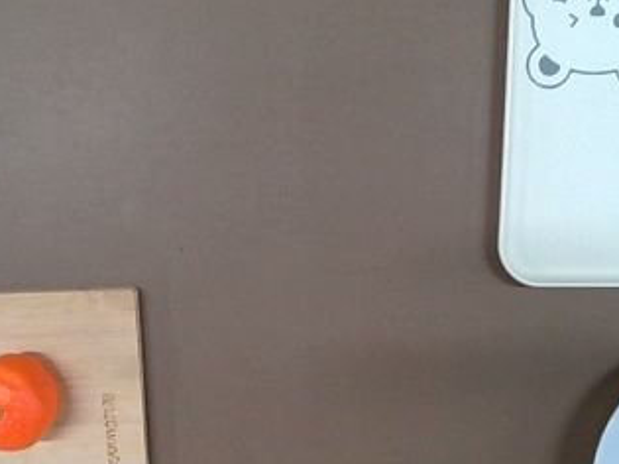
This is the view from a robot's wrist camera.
Depth reading at the surface at [454, 366]? Answer in mm. Roughly is fine.
Answer:
Approx. 624 mm
How far off is the surface at [354, 185] from whoever took this picture? Answer in mm. Roughly is fine.
Answer:
Approx. 608 mm
What's the depth to the surface at [2, 34]? Answer in mm. Roughly is fine.
Answer:
Approx. 583 mm
Taking depth into account, what's the distance between the surface at [313, 421] and the surface at [2, 34]? Answer in mm. Roughly is fine.
Answer:
Approx. 392 mm
what depth is the surface at [258, 115] at
Answer in mm. Roughly is fine.
Answer:
Approx. 600 mm
Please determine how far apart the surface at [258, 115] and the surface at [535, 134] are. Answer in mm. Roughly is fine.
Answer:
Approx. 217 mm
Guess how far the surface at [547, 274] is from the lens. Answer in mm. Roughly is fine.
Answer:
Approx. 617 mm
What's the depth to the surface at [535, 134]? Answer in mm. Roughly is fine.
Answer:
Approx. 611 mm
